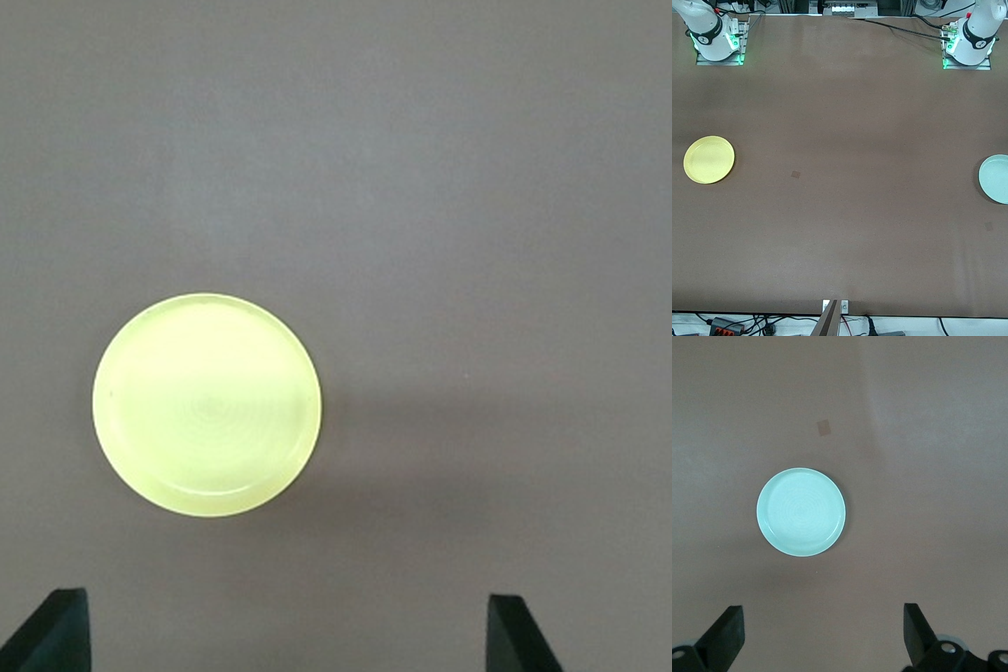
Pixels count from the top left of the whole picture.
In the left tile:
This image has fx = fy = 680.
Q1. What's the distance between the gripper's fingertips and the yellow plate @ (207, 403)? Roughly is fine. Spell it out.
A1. Forty-one centimetres.

